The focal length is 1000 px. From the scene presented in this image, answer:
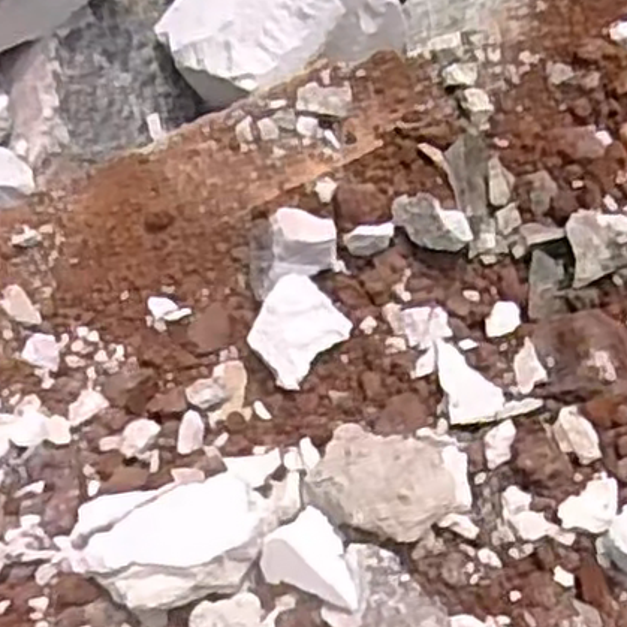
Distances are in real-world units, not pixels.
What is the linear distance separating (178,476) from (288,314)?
157 millimetres

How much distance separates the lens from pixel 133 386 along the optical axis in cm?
85.4

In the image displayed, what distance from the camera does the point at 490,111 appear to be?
0.959 metres

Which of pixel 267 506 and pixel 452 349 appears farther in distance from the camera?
pixel 452 349

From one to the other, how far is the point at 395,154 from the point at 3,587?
51.3 centimetres

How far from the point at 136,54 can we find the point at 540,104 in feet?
1.491

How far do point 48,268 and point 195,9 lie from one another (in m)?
0.363

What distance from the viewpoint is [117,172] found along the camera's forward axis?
957mm

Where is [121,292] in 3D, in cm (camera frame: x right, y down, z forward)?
(-17.0, -1.8, 89.4)

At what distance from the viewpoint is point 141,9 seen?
1142 mm

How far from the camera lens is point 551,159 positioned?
0.914 metres

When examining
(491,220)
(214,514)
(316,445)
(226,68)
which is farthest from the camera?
(226,68)

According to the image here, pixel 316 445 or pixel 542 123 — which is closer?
pixel 316 445

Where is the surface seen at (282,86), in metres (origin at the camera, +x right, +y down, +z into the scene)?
(-0.031, -0.224, 0.990)

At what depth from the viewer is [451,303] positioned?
85.6cm

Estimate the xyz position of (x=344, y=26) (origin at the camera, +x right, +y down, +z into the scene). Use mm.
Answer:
(36, -324, 1133)

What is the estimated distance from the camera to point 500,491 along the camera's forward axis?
73.8cm

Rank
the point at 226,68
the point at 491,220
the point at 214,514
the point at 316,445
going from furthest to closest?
the point at 226,68 > the point at 491,220 > the point at 316,445 > the point at 214,514

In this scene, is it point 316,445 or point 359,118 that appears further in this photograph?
point 359,118

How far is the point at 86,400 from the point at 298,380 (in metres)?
0.182

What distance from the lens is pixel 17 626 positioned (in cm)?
72.0

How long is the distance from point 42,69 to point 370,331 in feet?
1.516

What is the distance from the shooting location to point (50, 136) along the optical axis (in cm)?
102.7
